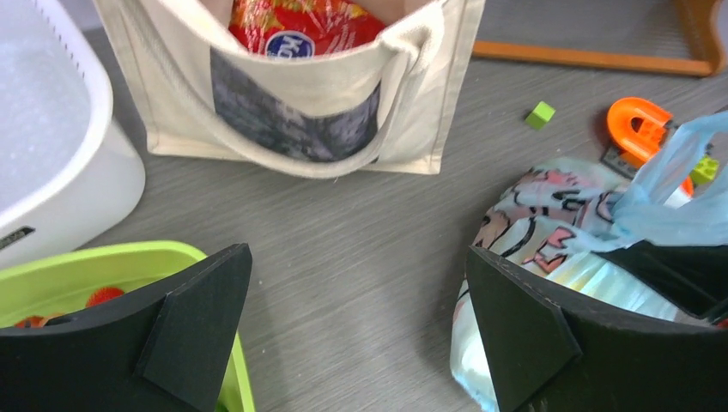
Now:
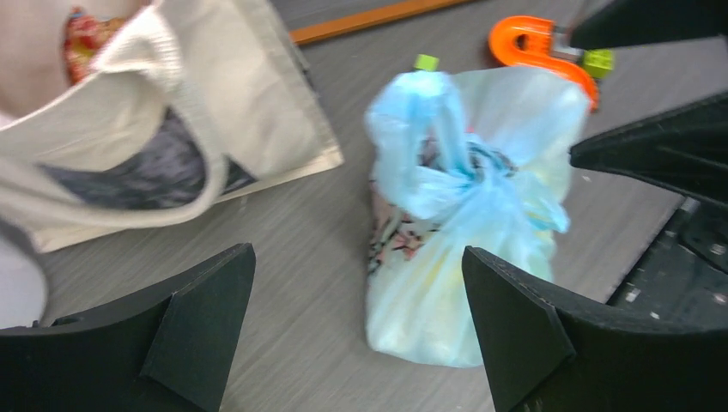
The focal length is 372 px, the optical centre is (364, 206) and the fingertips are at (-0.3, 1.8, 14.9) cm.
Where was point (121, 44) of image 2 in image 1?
[412, 28]
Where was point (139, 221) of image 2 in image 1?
[270, 161]
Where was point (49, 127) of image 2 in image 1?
[318, 71]
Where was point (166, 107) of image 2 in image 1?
[379, 81]
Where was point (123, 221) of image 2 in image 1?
[257, 155]
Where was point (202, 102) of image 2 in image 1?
[412, 89]
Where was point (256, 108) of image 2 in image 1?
[415, 104]
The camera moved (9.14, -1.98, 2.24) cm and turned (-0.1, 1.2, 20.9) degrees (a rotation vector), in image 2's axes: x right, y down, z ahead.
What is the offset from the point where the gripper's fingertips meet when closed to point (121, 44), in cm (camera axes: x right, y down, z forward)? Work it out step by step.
In image 1: (412, 28)
Lens distortion: small
With the camera's turn undone = (412, 28) rotated by (0.1, -1.2, -20.9) degrees = (338, 23)
Disparity in x = 338 - 121 = 217 px
Pixels from centre = 338 - 364 = -26 px
Depth = (focal length * move right - pixels from centre * move ahead) / disparity = (372 * 9.14 - (-26) * 2.24) / 217 = (3400.08 - (-58.24)) / 217 = 3458.32 / 217 = 15.9 cm
Right of the camera = (x - centre x) * depth / focal length = (121 - 364) * 15.9 / 372 = -10.4 cm
Down from the camera = (y - centre y) * depth / focal length = (44 - 206) * 15.9 / 372 = -6.9 cm
From the fingertips = (right, down, depth) - fingertips = (-10.4, -6.9, 15.9) - (-0.3, 1.8, 14.9) = (-10.1, -8.7, 1.0) cm
Between the fingers? no
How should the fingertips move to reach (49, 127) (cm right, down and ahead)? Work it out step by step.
In image 1: (318, 71)
Lens distortion: small
With the camera's turn undone = (318, 71) rotated by (0.1, -1.2, -20.9) degrees = (265, 97)
Disparity in x = 265 - 49 = 216 px
Pixels from centre = 265 - 364 = -99 px
Depth = (focal length * move right - pixels from centre * move ahead) / disparity = (372 * 9.14 - (-99) * 2.24) / 216 = (3400.08 - (-221.76)) / 216 = 3621.84 / 216 = 16.8 cm
Right of the camera ~ -14.4 cm
Down from the camera ~ -3.6 cm
From the fingertips = (right, down, depth) - fingertips = (-14.4, -3.6, 16.8) - (-0.3, 1.8, 14.9) = (-14.1, -5.4, 1.9) cm
Between the fingers? no
